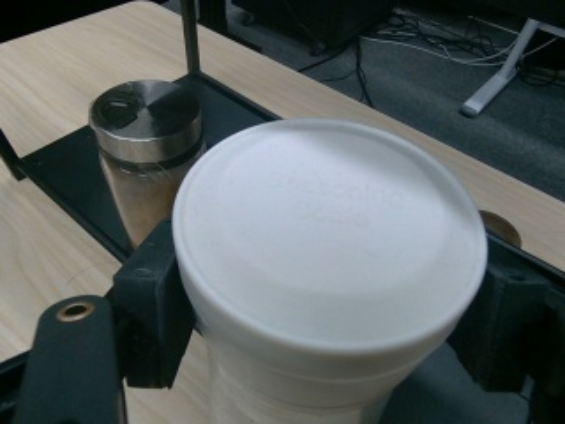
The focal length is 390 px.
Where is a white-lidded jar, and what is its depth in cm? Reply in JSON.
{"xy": [331, 234], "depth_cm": 7.0}
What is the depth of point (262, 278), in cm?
6.3
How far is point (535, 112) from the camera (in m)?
1.728
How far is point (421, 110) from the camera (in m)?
1.661
